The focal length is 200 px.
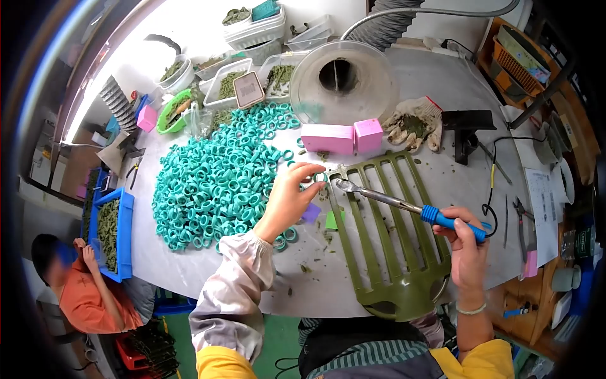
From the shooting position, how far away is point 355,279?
1.075ft

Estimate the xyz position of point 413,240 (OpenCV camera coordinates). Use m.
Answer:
(0.203, 0.084, 0.345)

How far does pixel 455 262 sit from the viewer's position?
23.0cm

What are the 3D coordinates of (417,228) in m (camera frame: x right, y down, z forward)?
(0.203, 0.058, 0.334)

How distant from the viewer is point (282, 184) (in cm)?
31.3

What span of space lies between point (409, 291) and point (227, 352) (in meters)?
0.32

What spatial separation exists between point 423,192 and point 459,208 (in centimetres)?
13.9

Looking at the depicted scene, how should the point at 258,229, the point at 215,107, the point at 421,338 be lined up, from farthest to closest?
1. the point at 215,107
2. the point at 421,338
3. the point at 258,229

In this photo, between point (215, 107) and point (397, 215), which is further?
point (215, 107)

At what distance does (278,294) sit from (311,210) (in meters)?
0.20

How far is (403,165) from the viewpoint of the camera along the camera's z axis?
0.40 metres

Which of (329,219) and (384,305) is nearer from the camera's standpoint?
(384,305)

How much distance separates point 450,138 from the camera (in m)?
0.40

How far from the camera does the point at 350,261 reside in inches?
13.63

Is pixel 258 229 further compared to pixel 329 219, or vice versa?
pixel 329 219

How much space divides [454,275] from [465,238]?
81 millimetres

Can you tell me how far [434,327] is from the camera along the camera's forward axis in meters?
0.35

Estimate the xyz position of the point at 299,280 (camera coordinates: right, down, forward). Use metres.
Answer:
(-0.027, 0.170, 0.379)

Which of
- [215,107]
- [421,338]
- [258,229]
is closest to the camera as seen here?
[258,229]

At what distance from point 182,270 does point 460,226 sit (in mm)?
641

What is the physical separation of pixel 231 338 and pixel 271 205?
230mm

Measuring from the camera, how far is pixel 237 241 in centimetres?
28.5

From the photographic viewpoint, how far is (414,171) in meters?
0.38
